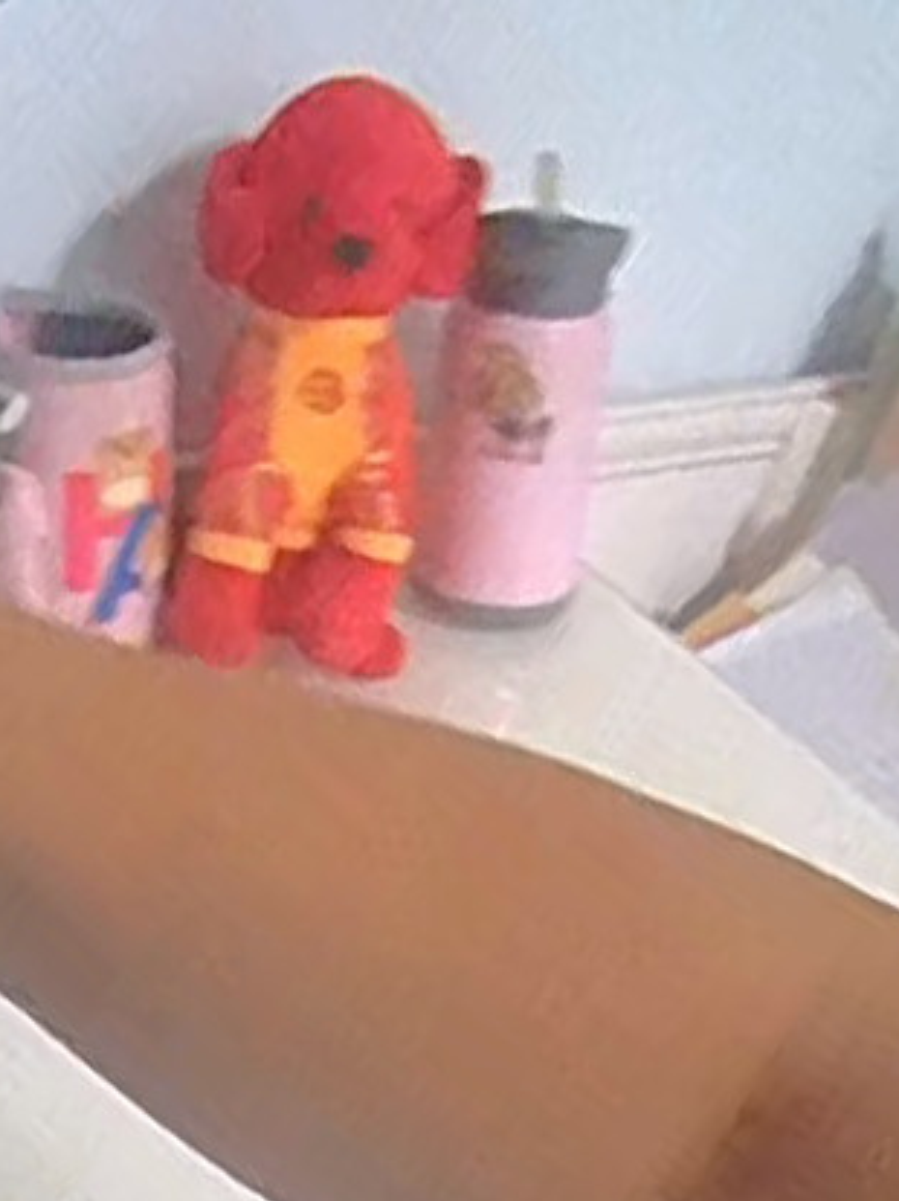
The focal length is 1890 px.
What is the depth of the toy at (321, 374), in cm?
80.8
